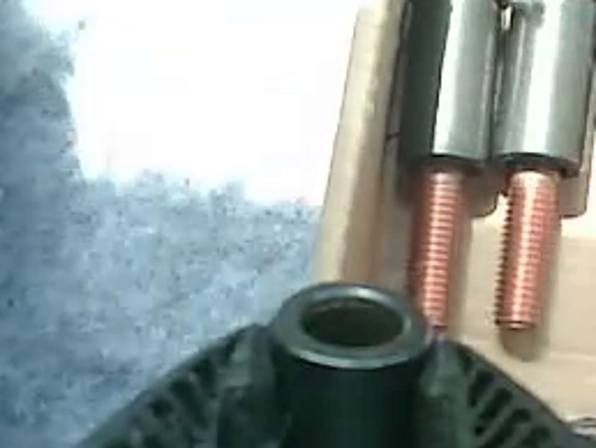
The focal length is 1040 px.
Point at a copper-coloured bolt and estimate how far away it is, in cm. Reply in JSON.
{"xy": [530, 227], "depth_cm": 19.7}
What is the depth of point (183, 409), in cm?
10.4
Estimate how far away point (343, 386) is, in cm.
10.7
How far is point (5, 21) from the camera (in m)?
0.22
